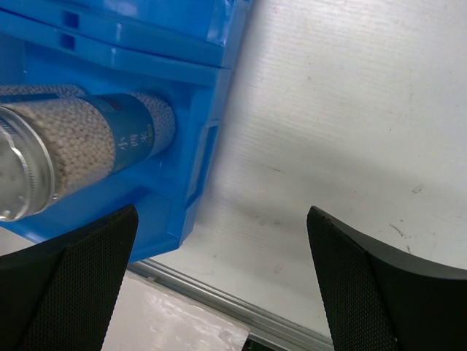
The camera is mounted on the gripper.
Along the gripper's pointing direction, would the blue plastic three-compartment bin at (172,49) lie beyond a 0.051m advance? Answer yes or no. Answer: Yes
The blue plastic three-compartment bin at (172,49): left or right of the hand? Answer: Left
